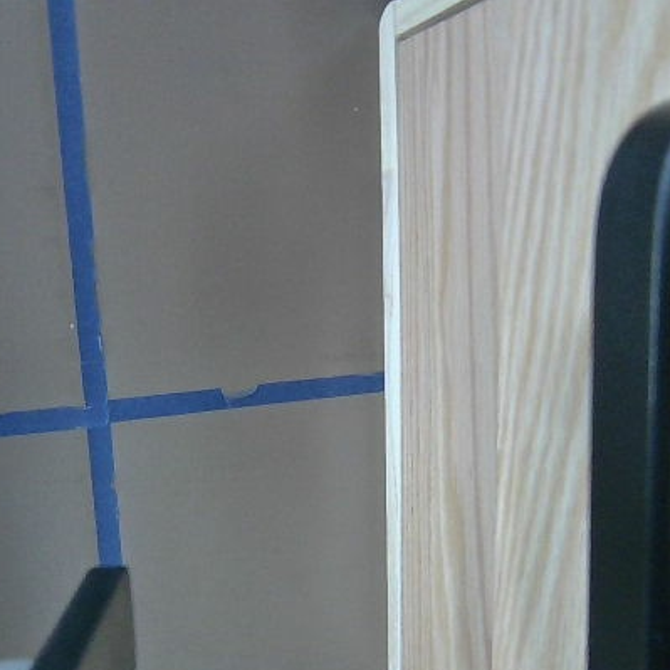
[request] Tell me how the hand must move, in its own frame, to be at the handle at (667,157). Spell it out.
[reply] forty-one millimetres to the right, eighty-one millimetres up, thirty millimetres back
